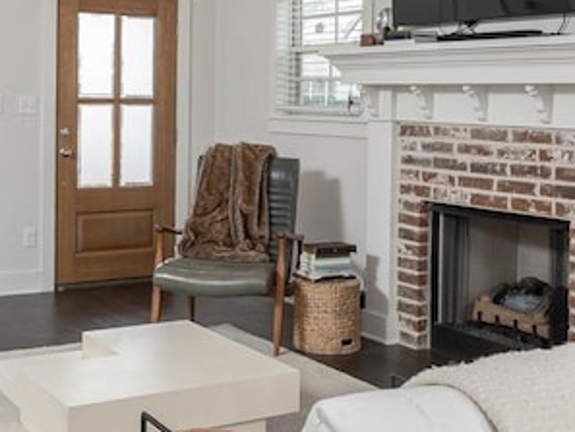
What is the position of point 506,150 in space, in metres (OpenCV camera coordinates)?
(0.98, -0.30, 4.36)

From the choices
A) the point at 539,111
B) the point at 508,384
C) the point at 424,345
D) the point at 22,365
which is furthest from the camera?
the point at 424,345

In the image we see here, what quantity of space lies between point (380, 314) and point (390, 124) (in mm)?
982

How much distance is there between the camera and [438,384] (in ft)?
5.61

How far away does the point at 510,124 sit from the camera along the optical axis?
4.31m

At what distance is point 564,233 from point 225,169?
1.86 metres

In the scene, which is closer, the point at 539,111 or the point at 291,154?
the point at 539,111

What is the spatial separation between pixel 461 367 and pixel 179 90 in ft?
16.6

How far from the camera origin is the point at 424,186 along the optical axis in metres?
4.79

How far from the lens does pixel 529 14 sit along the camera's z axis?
13.5 feet

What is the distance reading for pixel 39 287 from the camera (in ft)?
20.1

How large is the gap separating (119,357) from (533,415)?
2124 mm

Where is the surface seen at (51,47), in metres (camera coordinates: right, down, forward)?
(-1.50, -1.07, 5.98)

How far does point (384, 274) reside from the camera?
5.00 metres

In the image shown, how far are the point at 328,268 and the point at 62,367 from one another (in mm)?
1757

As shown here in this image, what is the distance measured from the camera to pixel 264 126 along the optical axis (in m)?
6.16

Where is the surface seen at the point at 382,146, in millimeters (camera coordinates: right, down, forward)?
(485, -360, 4954)

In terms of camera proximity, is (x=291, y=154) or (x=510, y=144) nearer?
(x=510, y=144)

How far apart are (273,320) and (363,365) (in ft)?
1.94

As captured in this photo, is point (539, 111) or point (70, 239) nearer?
point (539, 111)

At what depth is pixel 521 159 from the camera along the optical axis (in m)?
4.30

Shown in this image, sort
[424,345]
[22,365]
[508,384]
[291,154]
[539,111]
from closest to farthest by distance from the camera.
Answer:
[508,384]
[22,365]
[539,111]
[424,345]
[291,154]

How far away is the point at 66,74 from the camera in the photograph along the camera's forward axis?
6076 mm
